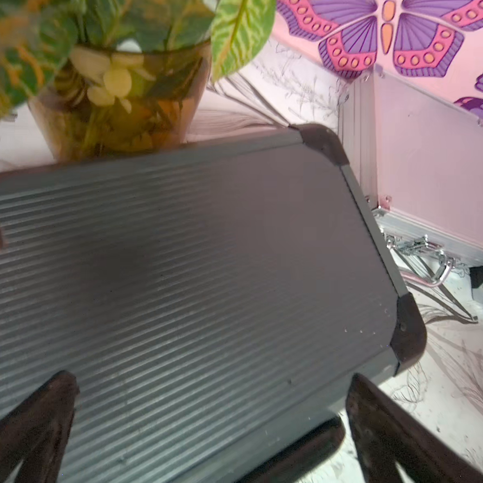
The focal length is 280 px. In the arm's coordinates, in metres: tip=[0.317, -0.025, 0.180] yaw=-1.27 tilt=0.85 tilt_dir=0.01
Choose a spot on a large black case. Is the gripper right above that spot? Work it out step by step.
Large black case: at (193, 275)
Spot straight below the gripper: (174, 366)
Error right in the image ≈ 0.009 m
Error up in the image ≈ 0.050 m
Image right, in the arm's axes = (cos(yaw), sin(yaw)) = (cos(-1.27), sin(-1.27)) = (0.296, -0.955)
Image up, in the arm's axes = (-sin(yaw), cos(yaw)) = (0.955, 0.296)
Move = error right * image right + error up * image up = 0.009 * (0.296, -0.955) + 0.050 * (0.955, 0.296) = (0.050, 0.006) m
New position = tip + move = (0.317, -0.025) + (0.050, 0.006) = (0.367, -0.019) m
Distance to move = sqrt(0.050^2 + 0.006^2) = 0.050 m
Lined up (within 0.02 m)? 0.050 >= 0.02, so no
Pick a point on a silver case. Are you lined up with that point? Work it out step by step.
Silver case: at (414, 142)
Spot straight below the gripper: (174, 366)
Error right in the image ≈ 0.302 m
Error up in the image ≈ 0.232 m
Image right, in the arm's axes = (cos(yaw), sin(yaw)) = (cos(-1.27), sin(-1.27)) = (0.296, -0.955)
Image up, in the arm's axes = (-sin(yaw), cos(yaw)) = (0.955, 0.296)
Move = error right * image right + error up * image up = 0.302 * (0.296, -0.955) + 0.232 * (0.955, 0.296) = (0.311, -0.220) m
New position = tip + move = (0.317, -0.025) + (0.311, -0.220) = (0.628, -0.245) m
Distance to move = sqrt(0.311^2 + (-0.220)^2) = 0.381 m
Lined up (within 0.02 m)? 0.381 >= 0.02, so no
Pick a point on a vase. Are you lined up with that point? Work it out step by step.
Vase: at (119, 101)
Spot straight below the gripper: (174, 366)
Error right in the image ≈ -0.046 m
Error up in the image ≈ 0.144 m
Image right, in the arm's axes = (cos(yaw), sin(yaw)) = (cos(-1.27), sin(-1.27)) = (0.296, -0.955)
Image up, in the arm's axes = (-sin(yaw), cos(yaw)) = (0.955, 0.296)
Move = error right * image right + error up * image up = -0.046 * (0.296, -0.955) + 0.144 * (0.955, 0.296) = (0.124, 0.087) m
New position = tip + move = (0.317, -0.025) + (0.124, 0.087) = (0.441, 0.062) m
Distance to move = sqrt(0.124^2 + 0.087^2) = 0.151 m
Lined up (within 0.02 m)? 0.151 >= 0.02, so no
